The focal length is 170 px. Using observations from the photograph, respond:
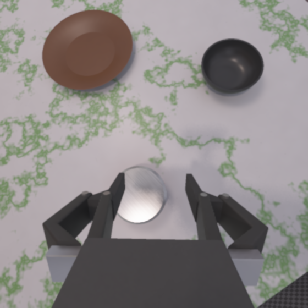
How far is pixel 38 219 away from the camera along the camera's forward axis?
0.286 m

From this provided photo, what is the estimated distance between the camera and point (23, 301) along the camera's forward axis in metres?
0.262

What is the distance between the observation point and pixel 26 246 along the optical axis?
0.279 meters

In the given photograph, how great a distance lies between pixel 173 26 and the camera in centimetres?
34.4

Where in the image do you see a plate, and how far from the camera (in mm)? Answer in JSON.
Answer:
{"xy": [87, 49], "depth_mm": 343}

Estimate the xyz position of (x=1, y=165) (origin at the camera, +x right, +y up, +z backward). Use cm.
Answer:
(-28.1, -2.1, -31.1)

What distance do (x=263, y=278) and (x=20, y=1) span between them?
72.2 cm

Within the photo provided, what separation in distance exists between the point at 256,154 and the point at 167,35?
286mm

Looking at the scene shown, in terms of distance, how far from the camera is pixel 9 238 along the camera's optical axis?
0.283 metres

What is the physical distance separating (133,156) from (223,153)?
0.155 metres

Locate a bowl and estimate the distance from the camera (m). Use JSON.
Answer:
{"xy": [231, 66], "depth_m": 0.312}

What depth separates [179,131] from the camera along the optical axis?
0.298 m

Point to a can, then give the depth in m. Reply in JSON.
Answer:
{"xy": [141, 195], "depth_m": 0.247}

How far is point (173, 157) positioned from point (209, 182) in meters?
0.072

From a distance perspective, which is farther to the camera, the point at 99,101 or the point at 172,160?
the point at 99,101

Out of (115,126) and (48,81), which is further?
(48,81)

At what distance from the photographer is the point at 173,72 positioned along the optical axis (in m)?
0.323

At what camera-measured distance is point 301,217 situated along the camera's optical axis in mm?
257

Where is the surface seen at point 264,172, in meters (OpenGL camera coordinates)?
(0.179, -0.030, -0.274)

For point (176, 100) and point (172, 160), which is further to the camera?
point (176, 100)
